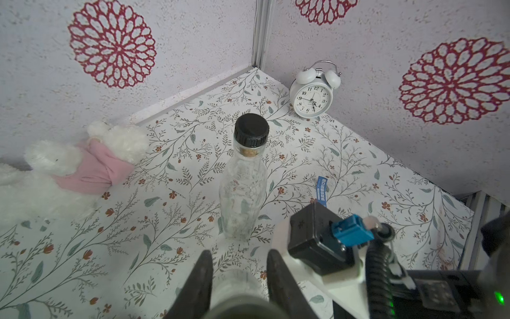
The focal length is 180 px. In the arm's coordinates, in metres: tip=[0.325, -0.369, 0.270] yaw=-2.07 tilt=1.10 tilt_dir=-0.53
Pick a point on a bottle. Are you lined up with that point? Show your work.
Bottle: pixel (243, 183)
Spot straight below the gripper: (233, 284)
Gap right in the image ≈ 0.004 m
Gap up in the image ≈ 0.075 m
Image right, in the arm's axes = (cos(yaw), sin(yaw)) = (cos(-2.07), sin(-2.07)) = (-0.479, -0.878)
Image up, in the arm's axes = (-sin(yaw), cos(yaw)) = (0.878, -0.479)
Move = gap right * image right + gap up * image up = 0.004 * (-0.479, -0.878) + 0.075 * (0.878, -0.479) = (0.064, -0.039) m
New position = tip + move = (0.325, -0.369) + (0.064, -0.039) = (0.389, -0.408) m
Length of the move = sqrt(0.064^2 + (-0.039)^2) = 0.075 m
Lined up (within 0.02 m)? 0.075 >= 0.02, so no
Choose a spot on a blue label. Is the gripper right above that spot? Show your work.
Blue label: pixel (321, 181)
Spot straight below the gripper: (233, 284)
Gap right in the image ≈ 0.200 m
Gap up in the image ≈ 0.189 m
Image right, in the arm's axes = (cos(yaw), sin(yaw)) = (cos(-2.07), sin(-2.07)) = (-0.479, -0.878)
Image up, in the arm's axes = (-sin(yaw), cos(yaw)) = (0.878, -0.479)
Move = gap right * image right + gap up * image up = 0.200 * (-0.479, -0.878) + 0.189 * (0.878, -0.479) = (0.070, -0.266) m
New position = tip + move = (0.325, -0.369) + (0.070, -0.266) = (0.395, -0.635) m
Length of the move = sqrt(0.070^2 + (-0.266)^2) = 0.275 m
Lined up (within 0.02 m)? 0.275 >= 0.02, so no
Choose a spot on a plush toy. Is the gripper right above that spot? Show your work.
Plush toy: pixel (73, 173)
Spot straight below the gripper: (233, 284)
Gap right in the image ≈ -0.259 m
Gap up in the image ≈ 0.132 m
Image right, in the arm's axes = (cos(yaw), sin(yaw)) = (cos(-2.07), sin(-2.07)) = (-0.479, -0.878)
Image up, in the arm's axes = (-sin(yaw), cos(yaw)) = (0.878, -0.479)
Move = gap right * image right + gap up * image up = -0.259 * (-0.479, -0.878) + 0.132 * (0.878, -0.479) = (0.240, 0.164) m
New position = tip + move = (0.325, -0.369) + (0.240, 0.164) = (0.565, -0.205) m
Length of the move = sqrt(0.240^2 + 0.164^2) = 0.291 m
Lined up (within 0.02 m)? 0.291 >= 0.02, so no
